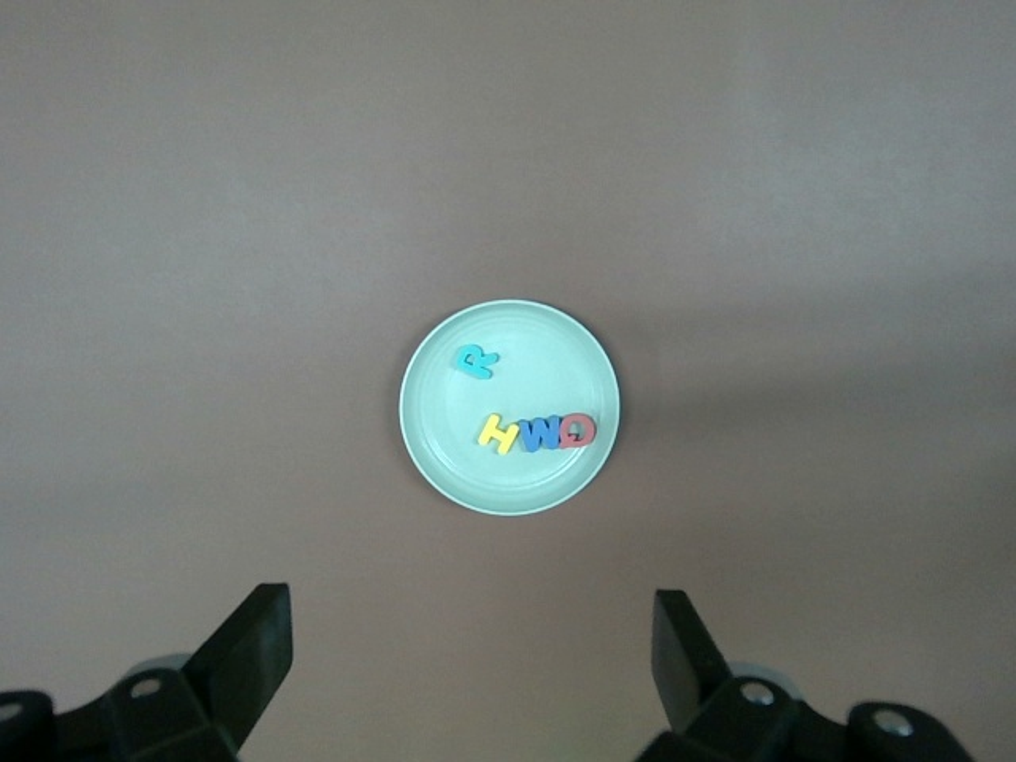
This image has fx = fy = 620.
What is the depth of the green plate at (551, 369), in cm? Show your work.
Real size ~ 20.0 cm
Edge pixels: (400, 407), (619, 407)
Size in the image = 619 - 400 = 219 px
Distance = focal length * real size / size in the image = 620 * 20.0 / 219 = 56.6 cm
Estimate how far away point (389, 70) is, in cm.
53.0
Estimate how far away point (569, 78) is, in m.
0.54
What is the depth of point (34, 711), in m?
0.10
